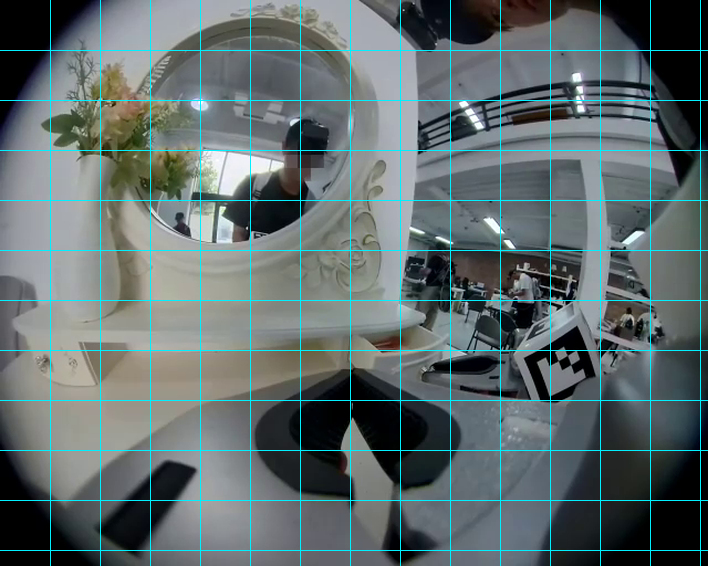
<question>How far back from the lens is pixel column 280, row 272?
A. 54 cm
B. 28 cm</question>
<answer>B</answer>
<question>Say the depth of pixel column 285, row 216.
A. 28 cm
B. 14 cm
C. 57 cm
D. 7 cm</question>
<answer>A</answer>
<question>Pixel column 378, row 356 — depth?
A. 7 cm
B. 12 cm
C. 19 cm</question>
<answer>C</answer>
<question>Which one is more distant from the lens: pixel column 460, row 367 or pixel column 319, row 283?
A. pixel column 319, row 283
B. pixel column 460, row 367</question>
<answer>A</answer>
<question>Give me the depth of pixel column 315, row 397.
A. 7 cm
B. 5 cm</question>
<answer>A</answer>
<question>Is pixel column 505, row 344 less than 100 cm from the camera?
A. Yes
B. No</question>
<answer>B</answer>
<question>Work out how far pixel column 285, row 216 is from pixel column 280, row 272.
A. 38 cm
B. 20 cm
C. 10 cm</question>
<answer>C</answer>
